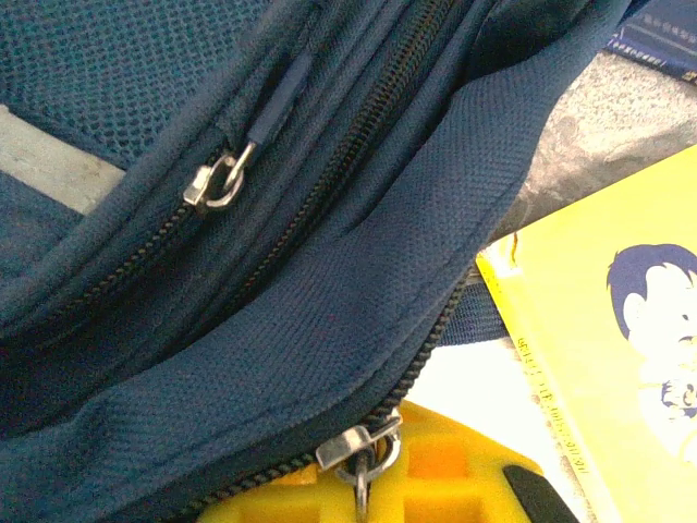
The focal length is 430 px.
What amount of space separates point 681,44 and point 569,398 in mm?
182

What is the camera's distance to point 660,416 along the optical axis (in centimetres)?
18.7

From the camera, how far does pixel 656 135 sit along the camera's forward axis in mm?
210

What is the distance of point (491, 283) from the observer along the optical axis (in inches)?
6.71

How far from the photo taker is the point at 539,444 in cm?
17.6

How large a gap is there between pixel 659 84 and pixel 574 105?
5.3 cm

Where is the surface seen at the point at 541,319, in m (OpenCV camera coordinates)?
(0.080, 0.024, 0.181)

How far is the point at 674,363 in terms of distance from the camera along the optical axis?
0.191 meters

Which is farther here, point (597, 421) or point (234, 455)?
point (597, 421)

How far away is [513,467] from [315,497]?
2.9 centimetres

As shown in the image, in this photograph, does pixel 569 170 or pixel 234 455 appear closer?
pixel 234 455

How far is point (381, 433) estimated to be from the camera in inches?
2.84

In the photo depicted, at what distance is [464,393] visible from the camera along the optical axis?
173mm

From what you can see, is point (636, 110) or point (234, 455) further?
point (636, 110)

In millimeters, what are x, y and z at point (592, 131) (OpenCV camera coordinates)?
(115, -63, 203)

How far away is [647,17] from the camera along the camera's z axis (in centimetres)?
20.7

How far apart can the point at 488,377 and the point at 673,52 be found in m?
0.185
